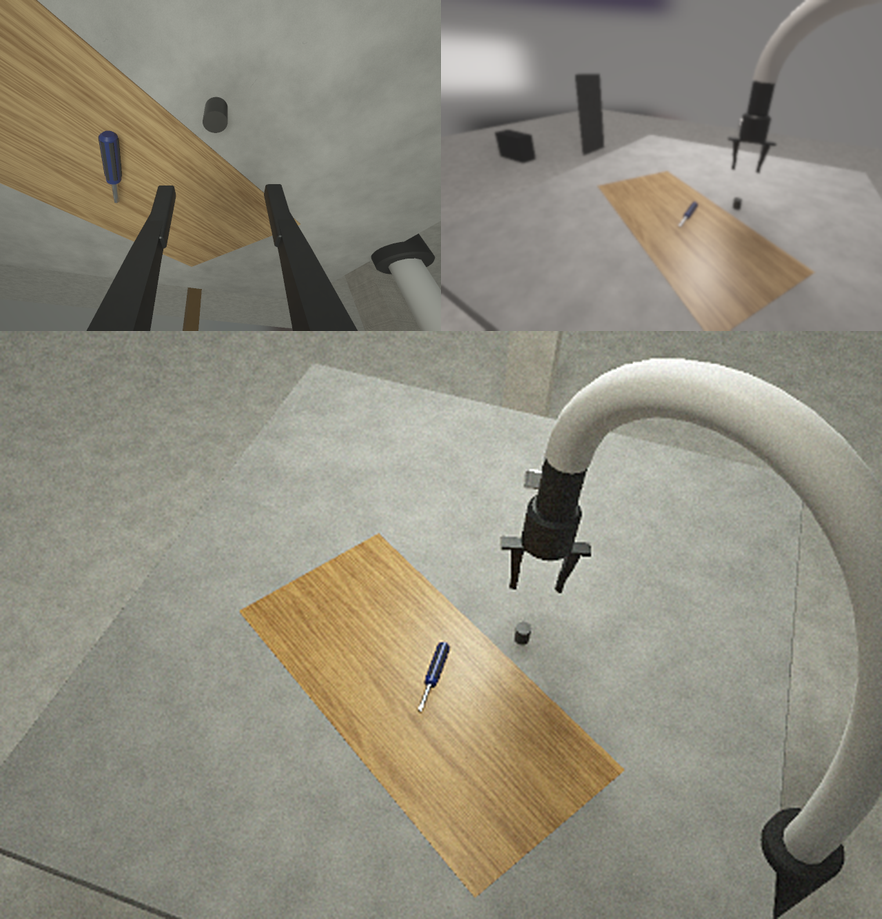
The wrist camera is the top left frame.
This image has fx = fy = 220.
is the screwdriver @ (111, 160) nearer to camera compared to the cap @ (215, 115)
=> no
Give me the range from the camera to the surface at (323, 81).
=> around 19.0 cm
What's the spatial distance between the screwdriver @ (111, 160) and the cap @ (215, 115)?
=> around 12.9 cm
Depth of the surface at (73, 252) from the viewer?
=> around 43.3 cm
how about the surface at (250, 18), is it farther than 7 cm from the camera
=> yes
